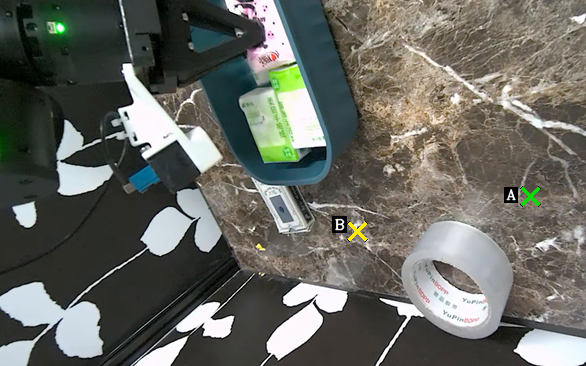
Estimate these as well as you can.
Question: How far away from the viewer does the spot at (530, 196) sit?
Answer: In this image, the depth of the spot at (530, 196) is roughly 26.0 cm.

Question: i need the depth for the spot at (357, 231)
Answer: The scene depth at the spot at (357, 231) is 44.6 cm.

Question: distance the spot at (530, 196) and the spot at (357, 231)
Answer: The 3D distance between the spot at (530, 196) and the spot at (357, 231) comes to 22.2 cm.

